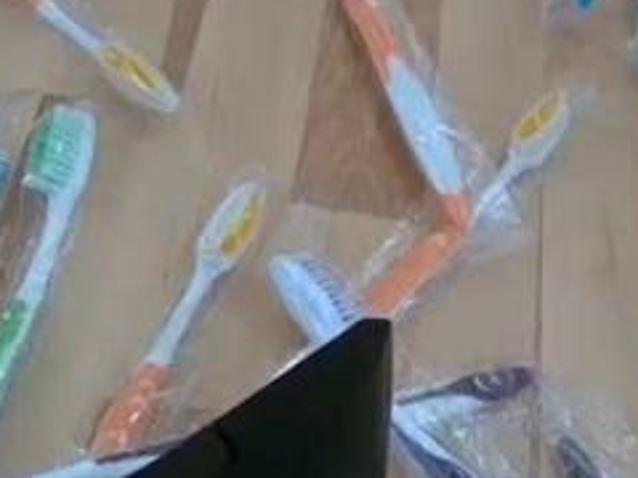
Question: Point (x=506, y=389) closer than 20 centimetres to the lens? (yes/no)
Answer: No.

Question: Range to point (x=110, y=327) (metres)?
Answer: Approx. 0.271 metres.

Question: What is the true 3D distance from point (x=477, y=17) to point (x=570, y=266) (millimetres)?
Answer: Approx. 113 millimetres.

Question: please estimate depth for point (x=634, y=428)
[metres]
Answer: Approx. 0.270 metres.

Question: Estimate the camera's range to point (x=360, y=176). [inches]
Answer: Approx. 11.9 inches.

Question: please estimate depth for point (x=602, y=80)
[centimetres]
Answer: Approx. 33.5 centimetres.

